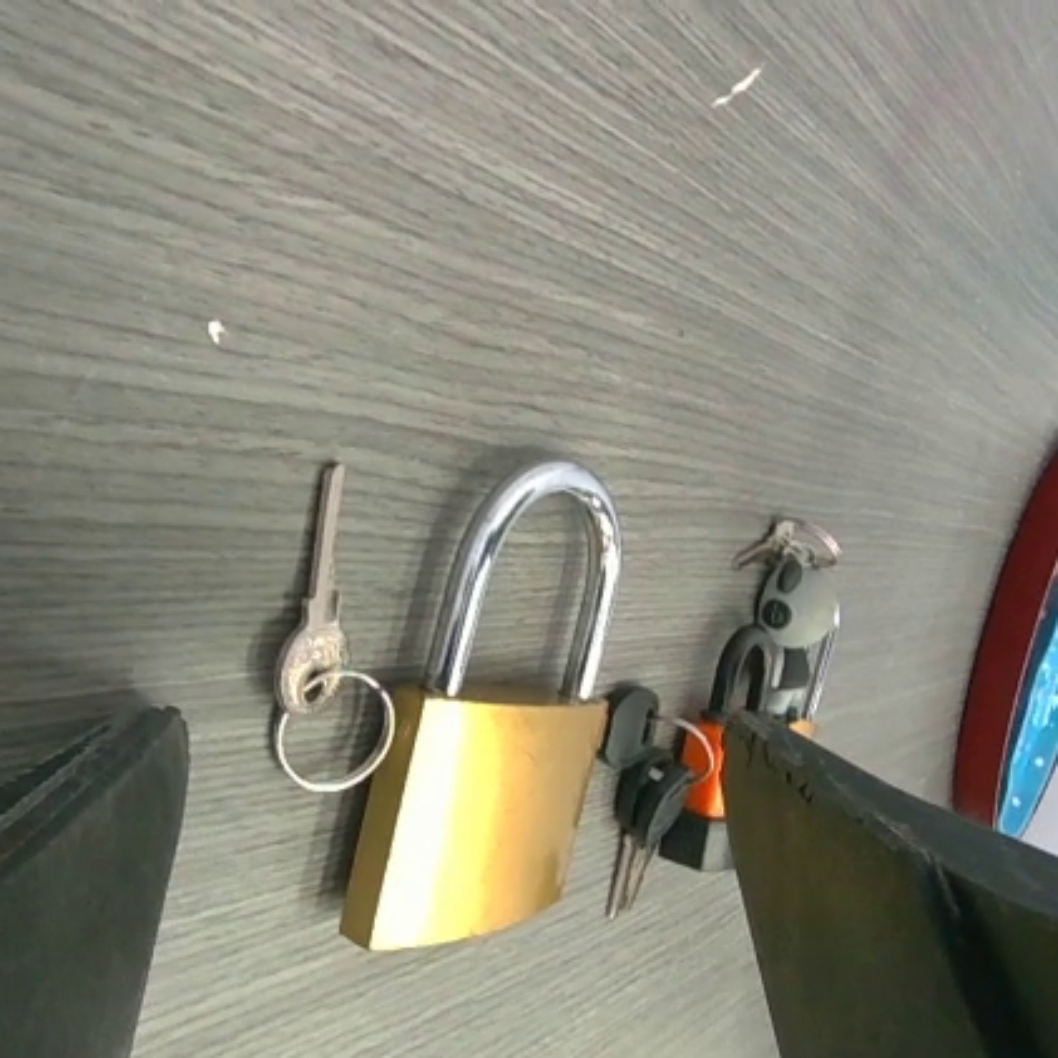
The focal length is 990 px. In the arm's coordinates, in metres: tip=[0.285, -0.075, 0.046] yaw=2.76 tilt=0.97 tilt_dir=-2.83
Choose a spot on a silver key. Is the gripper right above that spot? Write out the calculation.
Silver key: pixel (315, 652)
Going straight down, the gripper lands at: (308, 672)
Error right in the image ≈ 0.002 m
Error up in the image ≈ 0.004 m
Image right, in the arm's axes = (cos(yaw), sin(yaw)) = (cos(2.76), sin(2.76)) = (-0.928, 0.372)
Image up, in the arm's axes = (-sin(yaw), cos(yaw)) = (-0.372, -0.928)
Move = error right × image right + error up × image up = 0.002 × (-0.928, 0.372) + 0.004 × (-0.372, -0.928) = (-0.003, -0.003) m
Goal = tip + move = (0.285, -0.075) + (-0.003, -0.003) = (0.282, -0.078) m
Length of the move = √((-0.003)² + (-0.003)²) = 0.004 m
Lined up (within 0.02 m)? 0.004 < 0.02, so yes
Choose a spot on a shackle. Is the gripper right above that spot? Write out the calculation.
Shackle: pixel (544, 478)
Going straight down, the gripper lands at: (308, 672)
Error right in the image ≈ 0.053 m
Error up in the image ≈ 0.028 m
Image right, in the arm's axes = (cos(yaw), sin(yaw)) = (cos(2.76), sin(2.76)) = (-0.928, 0.372)
Image up, in the arm's axes = (-sin(yaw), cos(yaw)) = (-0.372, -0.928)
Move = error right × image right + error up × image up = 0.053 × (-0.928, 0.372) + 0.028 × (-0.372, -0.928) = (-0.060, -0.006) m
Goal = tip + move = (0.285, -0.075) + (-0.060, -0.006) = (0.225, -0.081) m
Length of the move = √((-0.060)² + (-0.006)²) = 0.060 m
Lined up (within 0.02 m)? 0.060 ≥ 0.02, so no
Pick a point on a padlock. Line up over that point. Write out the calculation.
Padlock: pixel (478, 792)
Going straight down, the gripper lands at: (308, 672)
Error right in the image ≈ 0.030 m
Error up in the image ≈ -0.031 m
Image right, in the arm's axes = (cos(yaw), sin(yaw)) = (cos(2.76), sin(2.76)) = (-0.928, 0.372)
Image up, in the arm's axes = (-sin(yaw), cos(yaw)) = (-0.372, -0.928)
Move = error right × image right + error up × image up = 0.030 × (-0.928, 0.372) + (-0.031) × (-0.372, -0.928) = (-0.016, 0.040) m
Goal = tip + move = (0.285, -0.075) + (-0.016, 0.040) = (0.269, -0.035) m
Length of the move = √((-0.016)² + 0.040²) = 0.043 m
Lined up already (within 0.02 m)? 0.043 ≥ 0.02, so no
